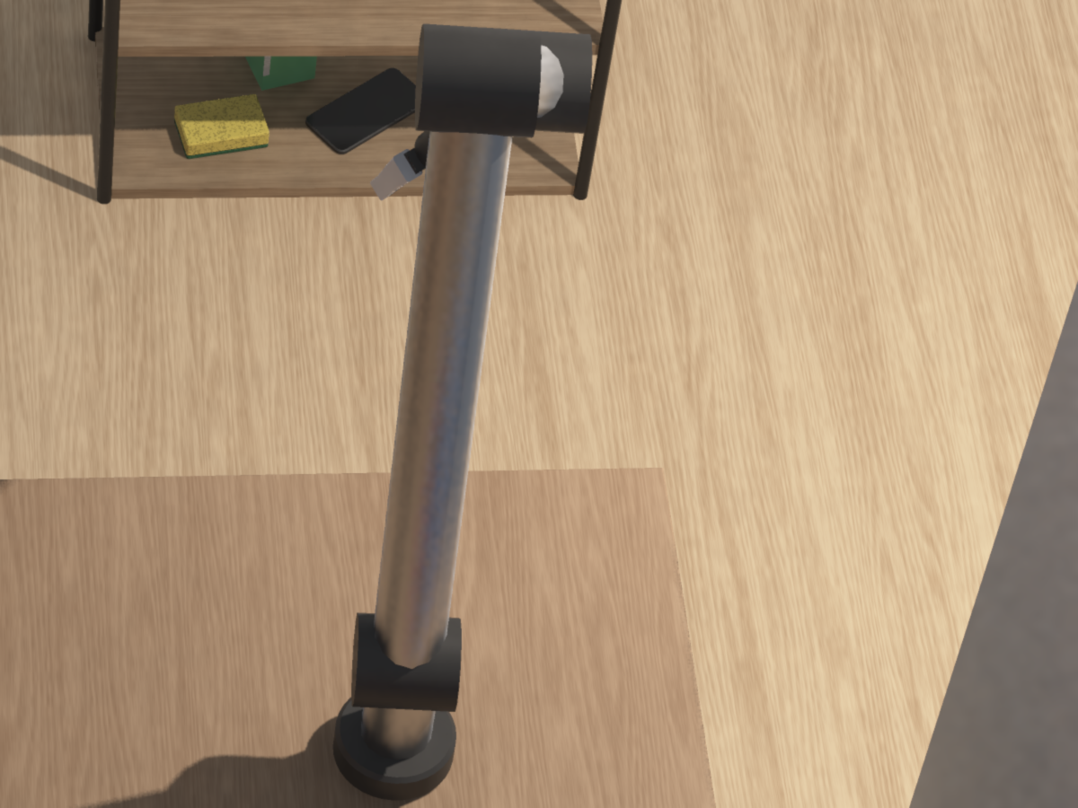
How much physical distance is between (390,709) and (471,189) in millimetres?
606

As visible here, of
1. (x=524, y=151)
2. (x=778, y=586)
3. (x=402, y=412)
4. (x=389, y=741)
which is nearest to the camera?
(x=402, y=412)

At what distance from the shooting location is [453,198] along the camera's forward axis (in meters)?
3.316

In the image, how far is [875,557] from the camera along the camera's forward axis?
5.120 metres

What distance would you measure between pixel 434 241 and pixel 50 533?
0.733 m

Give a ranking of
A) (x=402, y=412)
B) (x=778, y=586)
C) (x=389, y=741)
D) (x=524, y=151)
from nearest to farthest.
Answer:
(x=402, y=412) → (x=389, y=741) → (x=778, y=586) → (x=524, y=151)

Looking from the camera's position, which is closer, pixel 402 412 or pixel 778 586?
pixel 402 412

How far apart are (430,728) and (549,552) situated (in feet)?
0.904

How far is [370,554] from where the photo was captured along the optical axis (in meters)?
3.964

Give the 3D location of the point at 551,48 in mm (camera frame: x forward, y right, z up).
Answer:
(3490, 10, 290)

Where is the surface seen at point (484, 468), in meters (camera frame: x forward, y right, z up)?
(5.140, -0.065, -0.077)

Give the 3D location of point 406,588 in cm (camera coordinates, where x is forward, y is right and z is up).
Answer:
(361.4, -11.2, -15.6)

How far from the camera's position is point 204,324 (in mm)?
5232

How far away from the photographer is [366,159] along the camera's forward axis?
5.405 m

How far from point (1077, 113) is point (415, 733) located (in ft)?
7.011

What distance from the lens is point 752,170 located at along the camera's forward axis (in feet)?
18.009

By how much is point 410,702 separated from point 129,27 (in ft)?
5.448

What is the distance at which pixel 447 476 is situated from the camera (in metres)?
3.526

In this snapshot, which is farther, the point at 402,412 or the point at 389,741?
the point at 389,741

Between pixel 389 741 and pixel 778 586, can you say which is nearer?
pixel 389 741

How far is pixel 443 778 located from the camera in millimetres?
3809

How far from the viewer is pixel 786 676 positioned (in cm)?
499.7

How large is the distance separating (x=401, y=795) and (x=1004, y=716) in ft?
2.354
